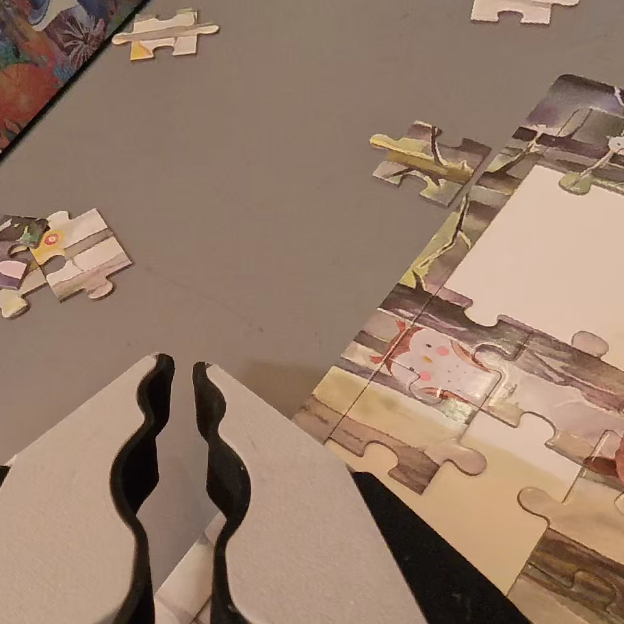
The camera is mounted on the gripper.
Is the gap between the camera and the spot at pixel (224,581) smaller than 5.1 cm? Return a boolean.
false

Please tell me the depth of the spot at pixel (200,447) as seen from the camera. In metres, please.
Around 0.168 m.

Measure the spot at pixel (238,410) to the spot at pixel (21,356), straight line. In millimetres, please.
Looks like 114 mm.

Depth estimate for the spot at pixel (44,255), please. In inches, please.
8.2 in, roughly.

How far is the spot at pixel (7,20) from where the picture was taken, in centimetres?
Roughly 23.3 cm.

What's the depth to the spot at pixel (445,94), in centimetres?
It's roughly 26.5 cm from the lens.

